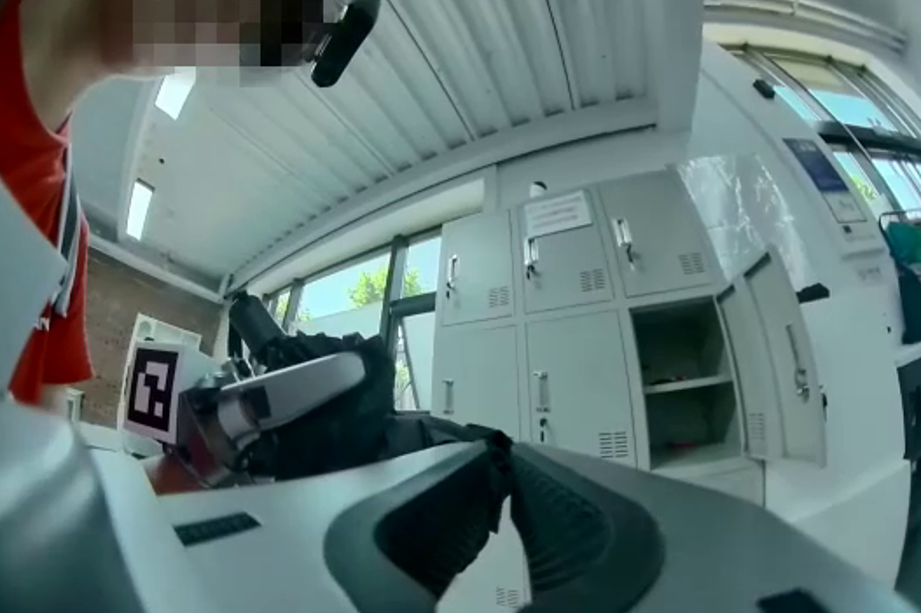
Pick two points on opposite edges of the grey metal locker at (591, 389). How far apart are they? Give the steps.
Physical size ≈ 25.3 cm
Edge pixels: (529, 395), (627, 387)
Size in pixels = √((627 - 529)² + (395 - 387)²) = 98 px
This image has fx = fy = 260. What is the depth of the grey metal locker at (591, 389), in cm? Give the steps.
Depth = focal length × physical size / size in pixels = 260 × 25.3 / 98 = 67.1 cm
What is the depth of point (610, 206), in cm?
78.7
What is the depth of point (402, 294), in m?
2.04
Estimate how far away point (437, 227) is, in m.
2.08
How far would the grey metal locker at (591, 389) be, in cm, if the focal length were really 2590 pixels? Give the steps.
Depth = focal length × physical size / size in pixels = 2590 × 25.3 / 98 = 668.6 cm
